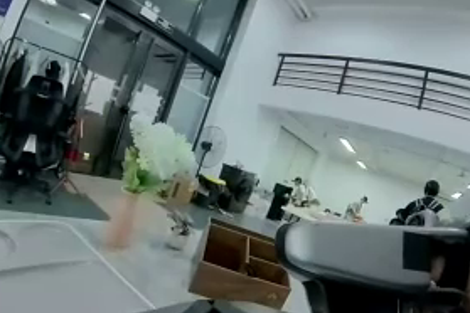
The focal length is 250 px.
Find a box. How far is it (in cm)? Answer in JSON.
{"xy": [238, 253], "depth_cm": 57.8}
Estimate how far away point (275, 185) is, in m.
6.363
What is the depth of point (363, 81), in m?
4.238
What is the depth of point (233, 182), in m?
4.785
